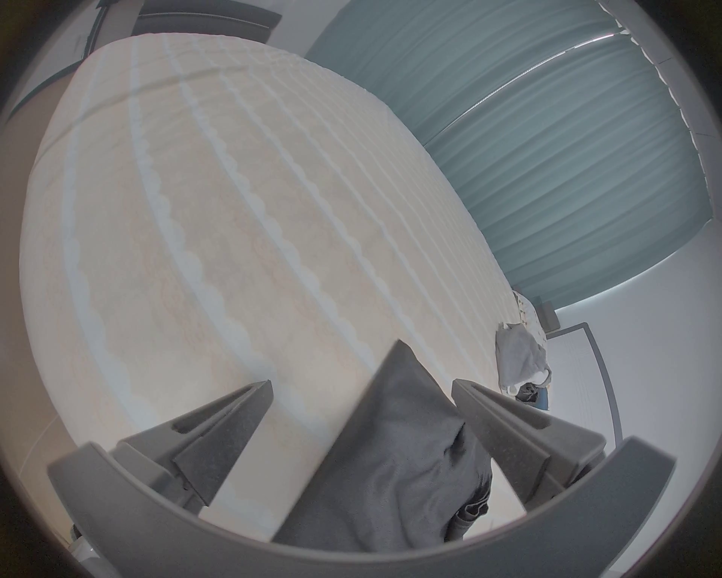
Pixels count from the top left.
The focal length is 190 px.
- distance from camera to the spot at (440, 177)?
- Approx. 83.9 centimetres.
- Tell me how much more distant the spot at (475, 198) is than the spot at (534, 332).
- Approx. 42.3 centimetres.
- Camera distance of the spot at (365, 452)?
- Approx. 12.6 centimetres.
- Distance of the spot at (266, 168) from the lens?
- Approx. 17.6 centimetres.
- Who's farther from the camera here, the spot at (279, 279) or the spot at (435, 117)?
- The spot at (435, 117).
